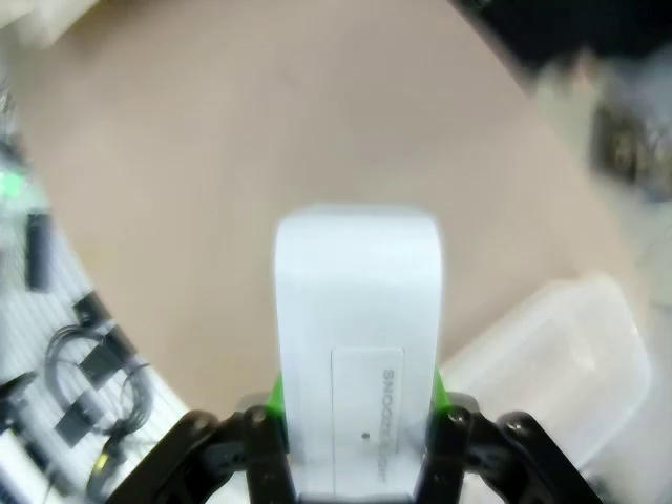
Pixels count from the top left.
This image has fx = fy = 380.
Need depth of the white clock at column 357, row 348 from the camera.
Roughly 97 mm
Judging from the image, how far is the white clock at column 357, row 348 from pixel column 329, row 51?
Roughly 415 mm
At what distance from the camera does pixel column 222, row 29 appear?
Roughly 408 mm
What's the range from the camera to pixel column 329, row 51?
Roughly 411 mm
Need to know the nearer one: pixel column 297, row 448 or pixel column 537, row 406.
Pixel column 297, row 448
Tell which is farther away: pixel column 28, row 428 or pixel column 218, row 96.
Pixel column 28, row 428
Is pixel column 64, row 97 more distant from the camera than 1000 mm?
No
